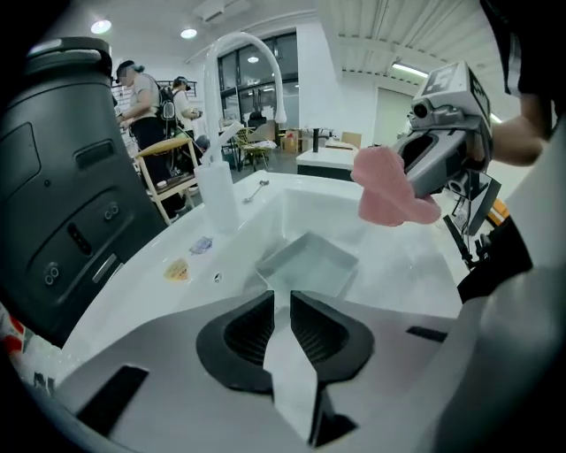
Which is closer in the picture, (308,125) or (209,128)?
(209,128)

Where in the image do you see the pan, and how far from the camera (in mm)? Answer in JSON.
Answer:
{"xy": [309, 264], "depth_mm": 336}

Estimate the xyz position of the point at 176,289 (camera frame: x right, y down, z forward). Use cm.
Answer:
(-14.7, 8.7, 14.3)

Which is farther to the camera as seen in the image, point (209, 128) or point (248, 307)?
point (209, 128)

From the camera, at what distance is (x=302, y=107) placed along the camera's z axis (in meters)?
3.658

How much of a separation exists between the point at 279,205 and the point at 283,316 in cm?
28.3

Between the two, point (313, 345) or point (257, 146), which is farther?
point (257, 146)

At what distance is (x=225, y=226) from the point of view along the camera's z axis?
0.230 m

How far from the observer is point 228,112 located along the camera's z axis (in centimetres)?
451.6

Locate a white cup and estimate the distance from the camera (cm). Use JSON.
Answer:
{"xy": [217, 191], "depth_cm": 19.3}

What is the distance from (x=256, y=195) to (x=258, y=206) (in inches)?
2.45

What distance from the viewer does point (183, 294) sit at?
0.464 feet

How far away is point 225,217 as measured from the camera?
0.726ft

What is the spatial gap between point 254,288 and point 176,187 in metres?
0.900

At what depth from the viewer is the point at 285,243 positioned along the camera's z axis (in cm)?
40.0

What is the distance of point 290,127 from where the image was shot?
4272 millimetres

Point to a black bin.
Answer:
(63, 176)

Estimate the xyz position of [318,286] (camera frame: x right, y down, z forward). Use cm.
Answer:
(7.9, 13.7, 28.4)

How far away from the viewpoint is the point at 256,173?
0.442 m

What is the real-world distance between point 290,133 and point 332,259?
4.983 m

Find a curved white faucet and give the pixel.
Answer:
(238, 38)
